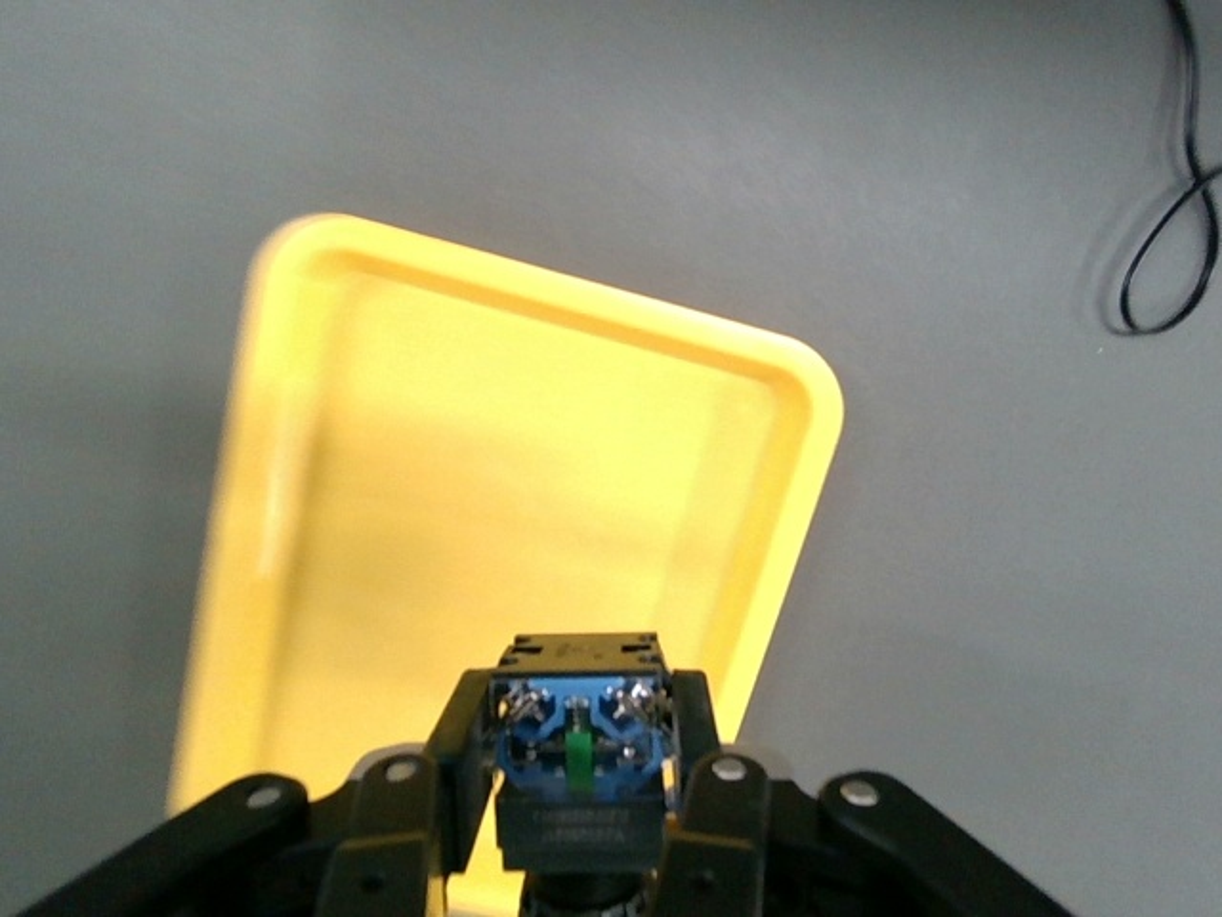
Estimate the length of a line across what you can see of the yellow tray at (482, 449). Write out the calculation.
True size ≈ 26.7 cm
Edges: (215, 504), (779, 603)
Apparent size = √((779 − 215)² + (603 − 504)²) = 573 px
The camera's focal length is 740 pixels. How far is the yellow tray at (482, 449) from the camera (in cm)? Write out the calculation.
Distance from the camera = focal length × true size / apparent size = 740 × 26.7 / 573 = 34.5 cm
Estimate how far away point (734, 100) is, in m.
0.331
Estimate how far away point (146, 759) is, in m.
0.396
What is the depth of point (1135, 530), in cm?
38.3
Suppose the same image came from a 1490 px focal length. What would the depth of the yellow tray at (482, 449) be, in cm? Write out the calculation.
Distance from the camera = focal length × true size / apparent size = 1490 × 26.7 / 573 = 69.4 cm
